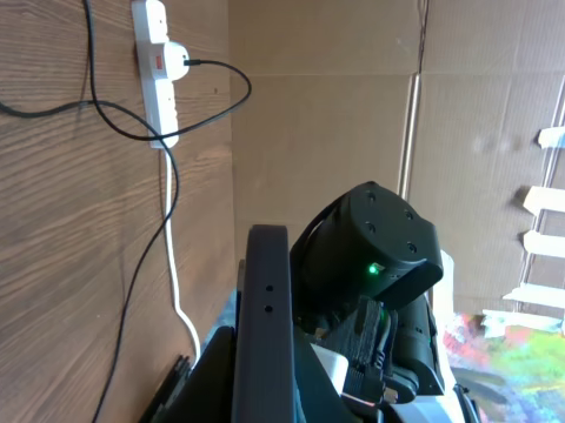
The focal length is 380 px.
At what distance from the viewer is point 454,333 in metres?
1.06

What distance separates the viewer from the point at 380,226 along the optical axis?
8.71 inches

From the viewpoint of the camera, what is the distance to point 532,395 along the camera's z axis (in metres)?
1.08

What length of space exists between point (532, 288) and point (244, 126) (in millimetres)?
819

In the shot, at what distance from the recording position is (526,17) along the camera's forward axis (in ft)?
2.69

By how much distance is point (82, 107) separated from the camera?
413 millimetres

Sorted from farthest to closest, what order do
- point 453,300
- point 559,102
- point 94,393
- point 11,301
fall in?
point 453,300
point 559,102
point 94,393
point 11,301

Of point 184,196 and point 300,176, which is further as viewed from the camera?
point 300,176

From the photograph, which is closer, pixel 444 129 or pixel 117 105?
pixel 117 105

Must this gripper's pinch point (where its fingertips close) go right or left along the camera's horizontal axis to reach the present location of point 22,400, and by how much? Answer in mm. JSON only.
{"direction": "left", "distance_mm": 243}

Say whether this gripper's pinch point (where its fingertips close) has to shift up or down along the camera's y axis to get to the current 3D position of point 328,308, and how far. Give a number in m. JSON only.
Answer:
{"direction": "down", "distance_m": 0.027}

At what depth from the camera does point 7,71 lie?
31.3cm

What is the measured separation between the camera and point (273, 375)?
0.07 metres

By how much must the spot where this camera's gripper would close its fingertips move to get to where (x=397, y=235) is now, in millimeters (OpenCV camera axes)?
(74, -20, 128)

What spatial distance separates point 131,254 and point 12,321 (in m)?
0.21

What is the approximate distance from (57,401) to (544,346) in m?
1.12

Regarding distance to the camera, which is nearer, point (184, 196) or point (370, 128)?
point (184, 196)

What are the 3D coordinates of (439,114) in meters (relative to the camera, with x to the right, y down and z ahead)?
(0.354, -0.220, 0.900)

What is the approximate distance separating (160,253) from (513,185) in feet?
2.62

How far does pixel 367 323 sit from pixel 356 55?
2.741ft

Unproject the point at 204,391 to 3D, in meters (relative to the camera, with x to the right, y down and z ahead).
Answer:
(-0.013, 0.030, 0.062)

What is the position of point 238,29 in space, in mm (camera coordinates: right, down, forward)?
(-107, -438, 914)

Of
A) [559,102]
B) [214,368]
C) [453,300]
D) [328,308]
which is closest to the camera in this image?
[214,368]

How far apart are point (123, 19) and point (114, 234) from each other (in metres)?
0.28

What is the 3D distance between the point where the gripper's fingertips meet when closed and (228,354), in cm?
1.9

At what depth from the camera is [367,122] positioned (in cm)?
93.1

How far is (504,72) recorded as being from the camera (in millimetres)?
856
